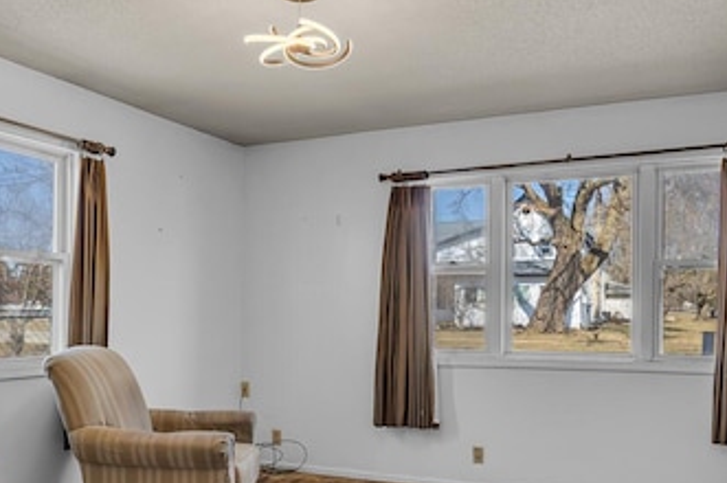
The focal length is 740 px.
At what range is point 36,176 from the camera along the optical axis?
4269mm

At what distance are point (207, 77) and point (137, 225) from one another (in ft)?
3.83

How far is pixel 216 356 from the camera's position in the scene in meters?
5.55

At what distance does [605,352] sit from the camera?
4.71 m

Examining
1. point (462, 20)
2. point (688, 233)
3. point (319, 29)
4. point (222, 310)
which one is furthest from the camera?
point (222, 310)

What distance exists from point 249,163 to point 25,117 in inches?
83.3

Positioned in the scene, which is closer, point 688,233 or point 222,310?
point 688,233

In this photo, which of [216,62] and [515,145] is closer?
[216,62]

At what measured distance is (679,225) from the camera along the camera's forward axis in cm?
463

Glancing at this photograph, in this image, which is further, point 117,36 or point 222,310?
point 222,310

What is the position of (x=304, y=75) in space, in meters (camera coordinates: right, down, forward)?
(-0.33, -0.93, 4.25)

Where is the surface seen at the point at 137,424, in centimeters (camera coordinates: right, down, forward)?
(-124, 101, 398)

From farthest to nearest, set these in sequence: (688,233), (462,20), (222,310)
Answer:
1. (222,310)
2. (688,233)
3. (462,20)

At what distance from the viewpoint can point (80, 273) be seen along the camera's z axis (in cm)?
428

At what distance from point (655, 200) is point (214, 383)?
3.36 meters

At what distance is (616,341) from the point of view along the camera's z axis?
470 centimetres

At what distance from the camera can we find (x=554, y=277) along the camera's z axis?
4930mm

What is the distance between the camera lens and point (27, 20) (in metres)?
3.50

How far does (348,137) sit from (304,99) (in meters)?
0.95

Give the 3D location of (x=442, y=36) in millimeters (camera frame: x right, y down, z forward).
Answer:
(386, -990, 3648)

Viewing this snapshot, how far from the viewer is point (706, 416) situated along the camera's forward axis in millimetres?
4366

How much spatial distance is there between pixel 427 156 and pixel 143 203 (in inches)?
78.5

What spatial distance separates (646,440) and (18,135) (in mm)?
4090
